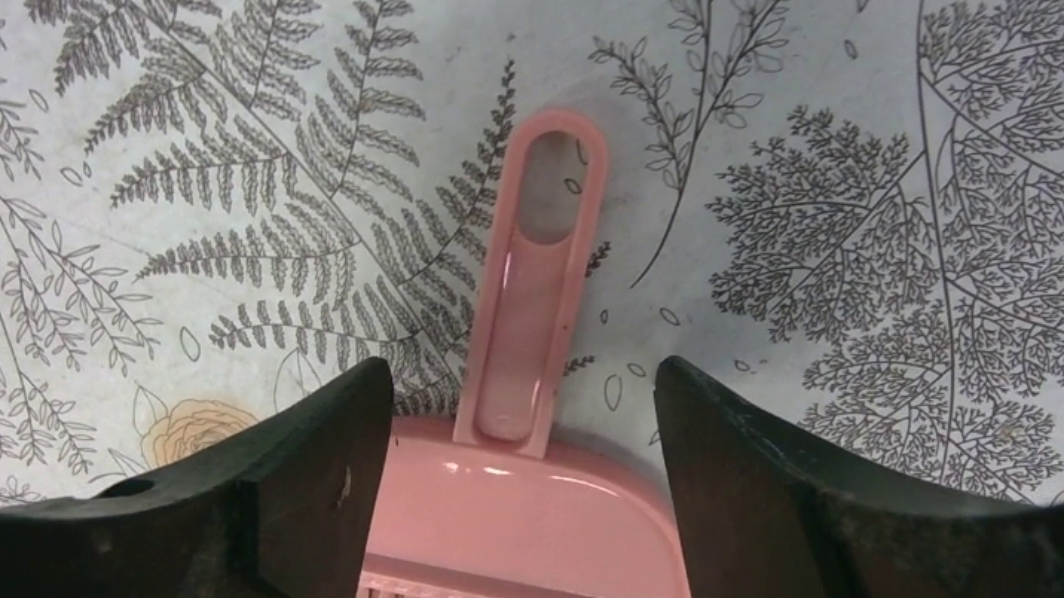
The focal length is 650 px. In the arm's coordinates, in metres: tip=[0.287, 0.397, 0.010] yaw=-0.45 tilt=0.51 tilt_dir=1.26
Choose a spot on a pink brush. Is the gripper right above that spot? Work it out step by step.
Pink brush: pixel (526, 552)
Spot straight below the gripper: (524, 364)
Offset right in the image ≈ 0.000 m
Offset up in the image ≈ -0.059 m
Image right, in the arm's axes = (cos(yaw), sin(yaw)) = (cos(-0.45), sin(-0.45)) = (0.900, -0.435)
Image up, in the arm's axes = (-sin(yaw), cos(yaw)) = (0.435, 0.900)
Move = offset right × image right + offset up × image up = 0.000 × (0.900, -0.435) + (-0.059) × (0.435, 0.900) = (-0.026, -0.053) m
Goal = tip + move = (0.287, 0.397) + (-0.026, -0.053) = (0.261, 0.344) m
Distance to move = √((-0.026)² + (-0.053)²) = 0.059 m
Lined up (within 0.02 m)? 0.059 ≥ 0.02, so no
